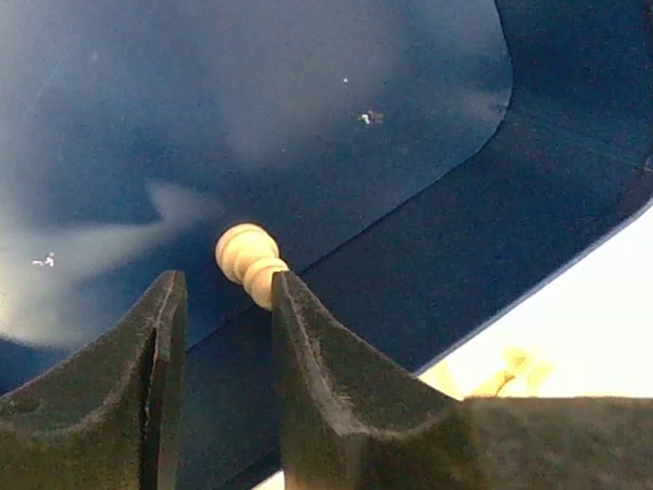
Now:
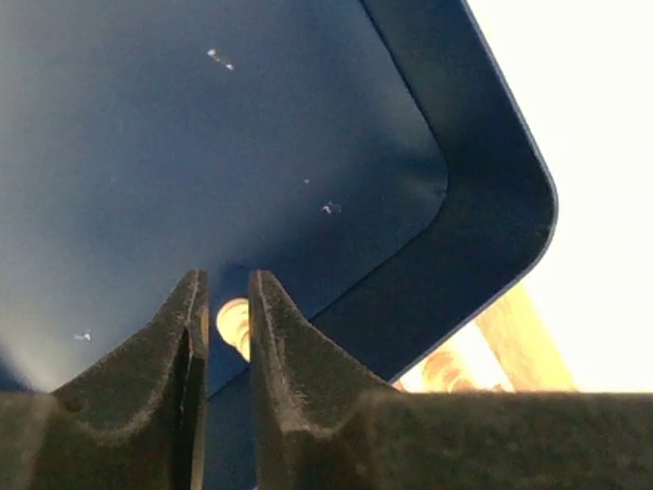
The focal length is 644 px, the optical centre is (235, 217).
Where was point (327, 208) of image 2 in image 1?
[365, 118]
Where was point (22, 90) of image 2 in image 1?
out of view
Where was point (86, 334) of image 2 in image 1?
[48, 258]
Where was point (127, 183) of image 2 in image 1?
[114, 61]
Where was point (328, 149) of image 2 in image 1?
[375, 41]
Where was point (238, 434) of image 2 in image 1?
[240, 395]
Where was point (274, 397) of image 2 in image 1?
on the gripper
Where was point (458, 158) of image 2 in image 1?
[533, 67]
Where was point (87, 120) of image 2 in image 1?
out of view
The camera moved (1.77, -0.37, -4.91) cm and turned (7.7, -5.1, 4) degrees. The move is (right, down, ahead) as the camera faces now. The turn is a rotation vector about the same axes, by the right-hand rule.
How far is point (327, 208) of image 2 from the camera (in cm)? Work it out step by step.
Same point in image 1: (365, 118)
Lens distortion: small
Corrected for the turn = (365, 118) rotated by (-7.7, 5.1, -4) degrees = (420, 193)
Shift in x = 420 − 327 = 93 px
Pixels from centre = 420 − 235 = 185 px
Depth = (focal length × move right − pixels from centre × move ahead) ÷ shift = (644 × 1.77 − 185 × (-4.91)) ÷ 93 = (1139.88 − (-908.35)) ÷ 93 = 2048.23 ÷ 93 = 22.0 cm
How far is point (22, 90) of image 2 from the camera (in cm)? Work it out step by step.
Same point in image 1: out of view, so can't triangulate
Depth ≈ 19.0 cm
